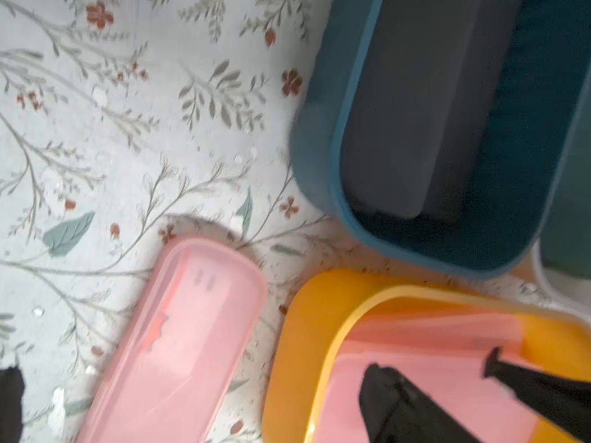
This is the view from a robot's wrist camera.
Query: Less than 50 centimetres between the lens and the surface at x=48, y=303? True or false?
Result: true
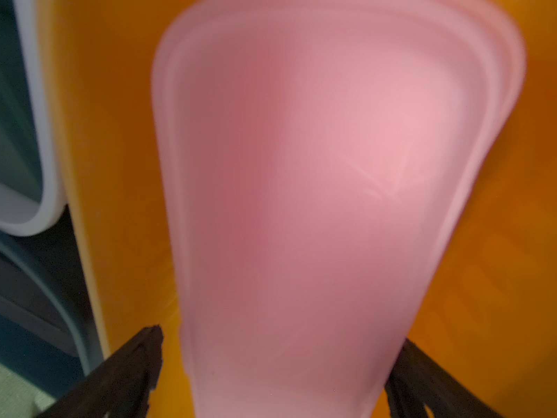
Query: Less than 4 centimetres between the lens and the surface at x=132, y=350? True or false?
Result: false
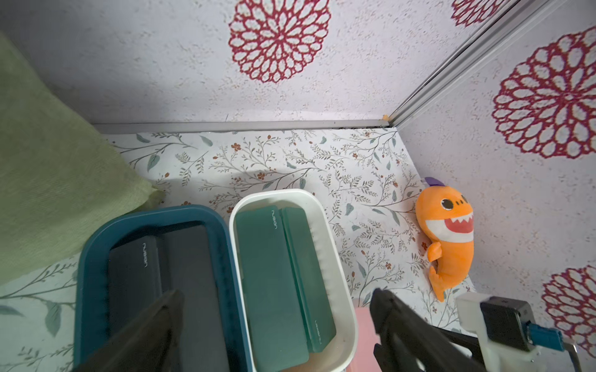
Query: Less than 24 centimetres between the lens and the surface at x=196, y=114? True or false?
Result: false
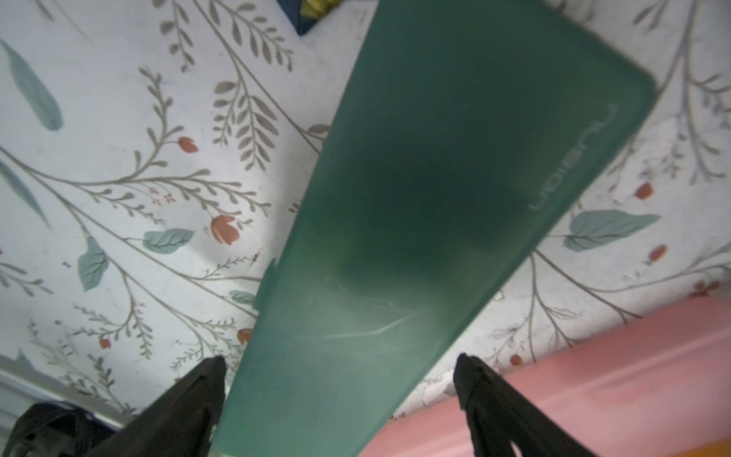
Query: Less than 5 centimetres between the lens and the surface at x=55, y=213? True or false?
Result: false
